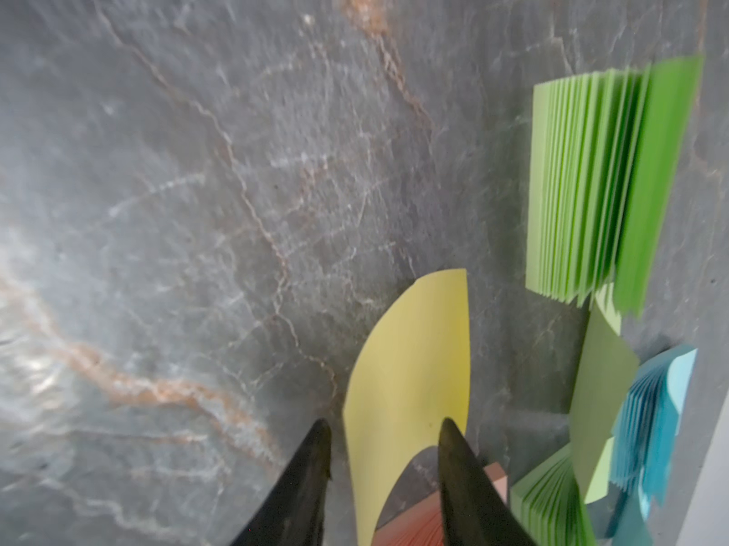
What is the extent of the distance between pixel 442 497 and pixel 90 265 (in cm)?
10.7

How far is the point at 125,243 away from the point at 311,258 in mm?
45

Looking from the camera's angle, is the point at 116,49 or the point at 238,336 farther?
the point at 238,336

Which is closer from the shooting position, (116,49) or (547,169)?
(116,49)

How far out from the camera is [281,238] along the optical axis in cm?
9.0

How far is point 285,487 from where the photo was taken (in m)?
0.070

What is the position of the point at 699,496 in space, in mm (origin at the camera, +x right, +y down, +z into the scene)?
(389, 242, 338)

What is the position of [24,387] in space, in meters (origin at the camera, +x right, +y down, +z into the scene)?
(-0.081, 0.025, 0.078)

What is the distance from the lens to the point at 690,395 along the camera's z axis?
0.253 meters

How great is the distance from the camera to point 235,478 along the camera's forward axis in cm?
10.7

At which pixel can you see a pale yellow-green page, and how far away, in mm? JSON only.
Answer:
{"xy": [409, 378], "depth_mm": 117}

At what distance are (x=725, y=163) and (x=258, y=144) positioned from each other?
0.866ft

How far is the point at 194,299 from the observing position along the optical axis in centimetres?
8.6

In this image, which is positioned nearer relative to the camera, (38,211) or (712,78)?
(38,211)

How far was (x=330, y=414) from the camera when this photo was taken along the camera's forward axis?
114 millimetres

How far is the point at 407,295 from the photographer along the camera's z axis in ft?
0.363

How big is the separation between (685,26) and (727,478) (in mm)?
437

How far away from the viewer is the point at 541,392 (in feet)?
0.530
